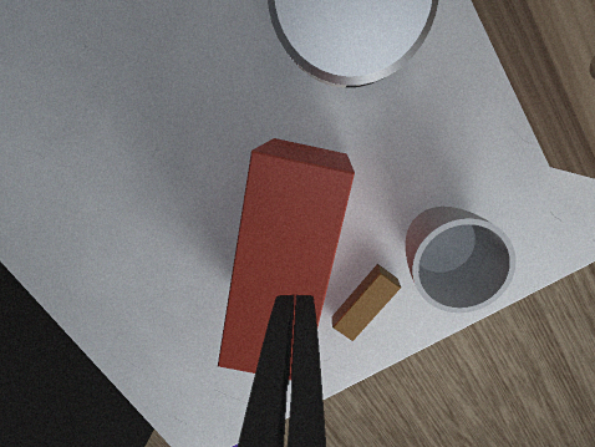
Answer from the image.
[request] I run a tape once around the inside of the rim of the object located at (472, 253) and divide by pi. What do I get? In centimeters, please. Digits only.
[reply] 5
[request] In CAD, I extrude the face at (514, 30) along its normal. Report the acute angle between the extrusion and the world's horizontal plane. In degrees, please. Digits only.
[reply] 0
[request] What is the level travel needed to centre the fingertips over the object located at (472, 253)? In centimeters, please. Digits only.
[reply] 9
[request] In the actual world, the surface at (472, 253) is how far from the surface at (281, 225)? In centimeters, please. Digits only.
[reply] 14
